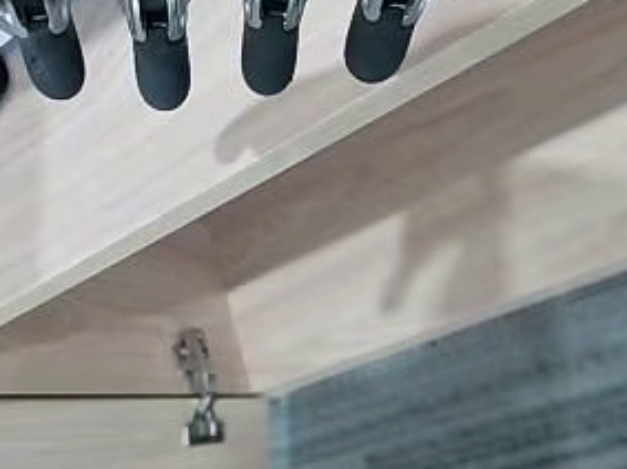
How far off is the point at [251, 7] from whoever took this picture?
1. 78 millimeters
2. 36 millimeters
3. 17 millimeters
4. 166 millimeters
4
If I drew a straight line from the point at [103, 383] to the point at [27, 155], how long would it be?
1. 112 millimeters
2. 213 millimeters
2
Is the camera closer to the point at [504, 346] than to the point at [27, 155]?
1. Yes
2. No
2
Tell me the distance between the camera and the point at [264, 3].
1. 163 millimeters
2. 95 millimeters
1
